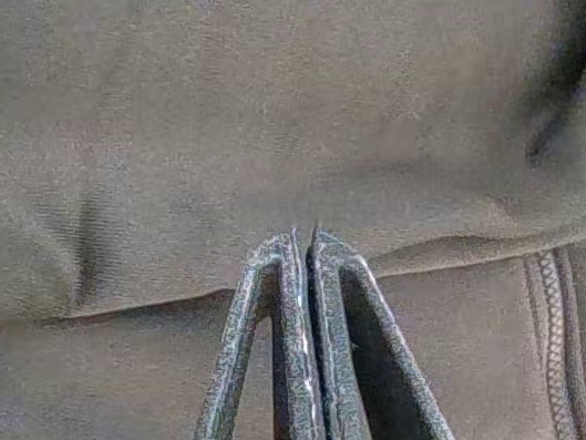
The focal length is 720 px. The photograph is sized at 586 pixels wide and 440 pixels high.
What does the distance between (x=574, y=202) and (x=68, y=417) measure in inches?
6.20

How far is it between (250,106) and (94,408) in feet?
0.278

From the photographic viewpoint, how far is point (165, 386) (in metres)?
0.178

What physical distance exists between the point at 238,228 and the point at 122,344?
4.2cm

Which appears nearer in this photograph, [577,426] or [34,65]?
[34,65]

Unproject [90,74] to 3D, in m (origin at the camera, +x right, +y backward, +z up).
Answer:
(-0.047, -0.168, 0.033)

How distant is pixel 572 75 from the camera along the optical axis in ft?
0.795

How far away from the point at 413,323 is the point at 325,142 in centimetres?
5.9

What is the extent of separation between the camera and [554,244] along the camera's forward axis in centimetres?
23.4

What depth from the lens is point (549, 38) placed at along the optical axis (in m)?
0.235

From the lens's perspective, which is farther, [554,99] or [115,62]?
[554,99]

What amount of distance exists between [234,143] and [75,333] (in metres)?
0.062

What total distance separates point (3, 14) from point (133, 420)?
99mm

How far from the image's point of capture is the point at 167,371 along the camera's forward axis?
0.178 metres

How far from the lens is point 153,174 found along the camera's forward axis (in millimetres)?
176

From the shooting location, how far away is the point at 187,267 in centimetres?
18.0

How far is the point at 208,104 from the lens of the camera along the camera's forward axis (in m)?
0.181

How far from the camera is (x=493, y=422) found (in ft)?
0.760

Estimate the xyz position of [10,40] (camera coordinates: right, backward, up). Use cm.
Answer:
(-6.3, -15.9, 4.0)

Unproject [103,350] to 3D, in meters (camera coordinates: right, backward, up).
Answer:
(-0.046, -0.171, -0.032)
